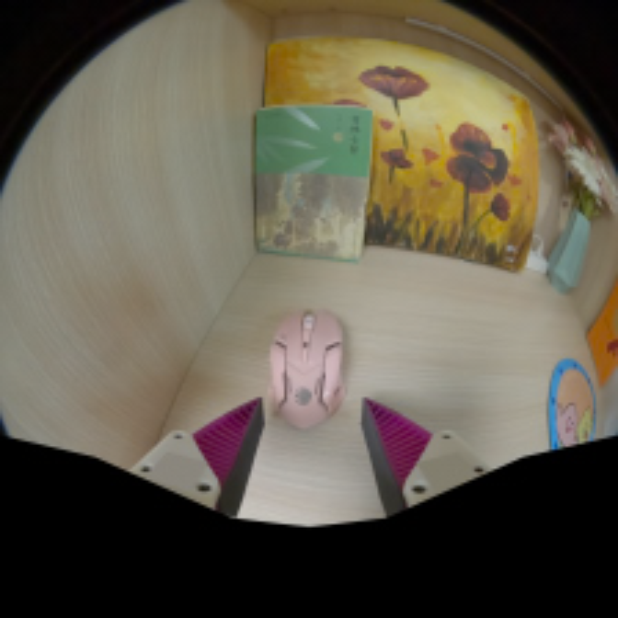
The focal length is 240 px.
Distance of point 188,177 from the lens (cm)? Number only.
18.9
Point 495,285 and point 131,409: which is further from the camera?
point 495,285
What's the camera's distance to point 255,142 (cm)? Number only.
28.7
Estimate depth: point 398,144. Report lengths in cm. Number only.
27.9
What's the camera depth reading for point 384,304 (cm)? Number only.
29.1
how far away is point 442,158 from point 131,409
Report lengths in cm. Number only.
48.8
